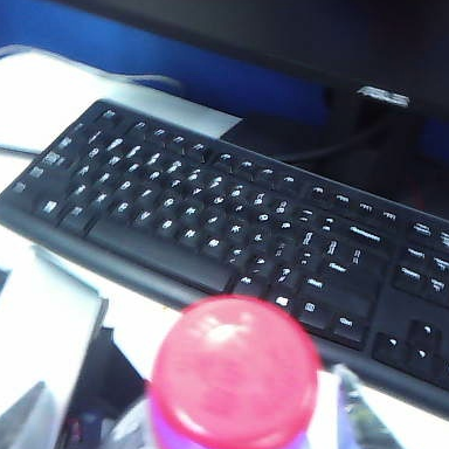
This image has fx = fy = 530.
Is the keyboard @ column 331, row 251 farther from the left or right edge of the photo?
left
Which side of the keyboard @ column 331, row 251 do I nudge, right or left, so it ends up closer to the middle of the image?
right
